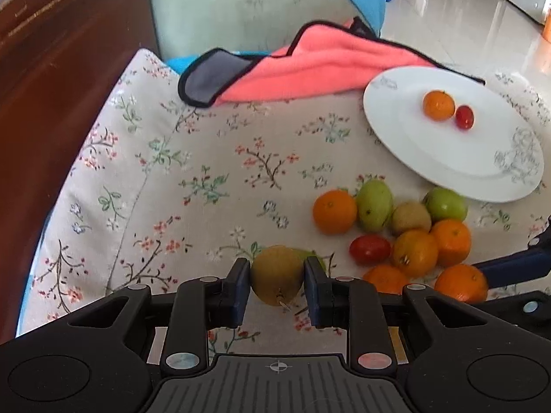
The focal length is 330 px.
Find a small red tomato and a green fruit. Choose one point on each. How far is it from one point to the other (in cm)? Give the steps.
Small red tomato: pixel (367, 250), depth ≈ 20.1 cm
Green fruit: pixel (372, 198), depth ≈ 21.6 cm
Gap across the image ≈ 3.3 cm
Depth gap = 21.6 − 20.1 = 1.5 cm
Distance = √(gap across the image² + depth gap²) = √(3.3² + 1.5²) = 3.6 cm
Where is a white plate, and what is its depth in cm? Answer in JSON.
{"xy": [492, 161], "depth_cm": 26.9}
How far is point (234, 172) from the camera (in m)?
0.262
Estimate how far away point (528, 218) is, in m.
0.228
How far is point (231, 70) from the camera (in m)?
0.328
